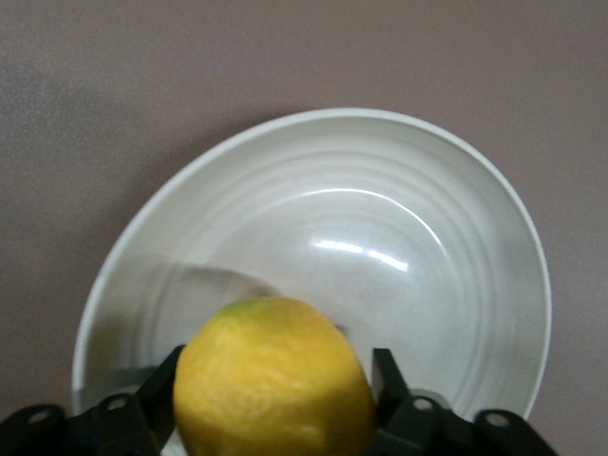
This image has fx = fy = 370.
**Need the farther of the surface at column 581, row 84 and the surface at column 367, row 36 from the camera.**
Looks like the surface at column 581, row 84.

